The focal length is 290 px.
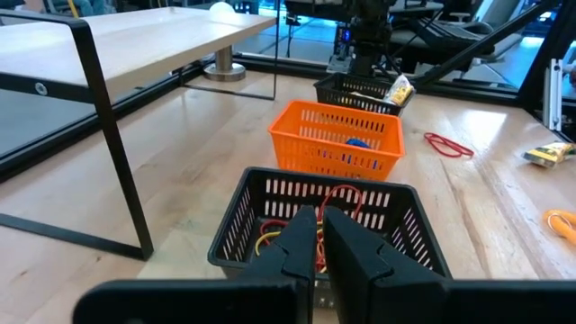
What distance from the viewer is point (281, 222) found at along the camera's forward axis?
286 mm

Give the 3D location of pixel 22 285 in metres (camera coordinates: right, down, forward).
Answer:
(-0.205, 0.092, 0.221)

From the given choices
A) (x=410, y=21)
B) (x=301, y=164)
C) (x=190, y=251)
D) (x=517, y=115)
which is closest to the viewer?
(x=190, y=251)

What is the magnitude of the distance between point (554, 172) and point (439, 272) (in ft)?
1.188

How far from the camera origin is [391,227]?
27.7cm

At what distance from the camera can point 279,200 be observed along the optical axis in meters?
0.283

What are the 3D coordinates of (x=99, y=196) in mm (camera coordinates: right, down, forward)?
(-205, 34, 310)

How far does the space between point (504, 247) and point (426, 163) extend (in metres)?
0.153

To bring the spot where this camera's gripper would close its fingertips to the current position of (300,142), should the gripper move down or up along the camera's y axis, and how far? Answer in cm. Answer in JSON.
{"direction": "up", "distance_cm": 4.4}

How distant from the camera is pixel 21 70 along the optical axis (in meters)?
0.181

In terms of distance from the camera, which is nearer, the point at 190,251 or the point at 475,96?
the point at 190,251

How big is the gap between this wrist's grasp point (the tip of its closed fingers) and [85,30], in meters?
0.156

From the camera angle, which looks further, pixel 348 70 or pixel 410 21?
pixel 410 21

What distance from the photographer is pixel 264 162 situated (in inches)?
15.33

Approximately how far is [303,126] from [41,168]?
1.093 feet

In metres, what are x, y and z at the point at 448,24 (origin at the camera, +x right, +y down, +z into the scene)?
(0.558, -0.494, 1.017)

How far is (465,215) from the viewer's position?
324mm

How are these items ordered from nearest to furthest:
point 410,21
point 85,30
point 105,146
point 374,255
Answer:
point 374,255 → point 85,30 → point 105,146 → point 410,21

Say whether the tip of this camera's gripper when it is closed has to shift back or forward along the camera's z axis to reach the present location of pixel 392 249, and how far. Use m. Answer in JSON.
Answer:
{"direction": "back", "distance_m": 0.039}

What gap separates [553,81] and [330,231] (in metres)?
0.723

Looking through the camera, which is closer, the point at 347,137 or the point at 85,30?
the point at 85,30

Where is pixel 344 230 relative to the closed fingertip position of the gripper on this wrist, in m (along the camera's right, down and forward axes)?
(0.005, 0.000, -0.027)

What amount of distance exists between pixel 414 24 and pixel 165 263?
3.443ft

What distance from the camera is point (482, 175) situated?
0.395m

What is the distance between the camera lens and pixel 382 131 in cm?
40.3

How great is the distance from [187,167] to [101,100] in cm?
20.0

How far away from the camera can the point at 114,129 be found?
0.183 meters
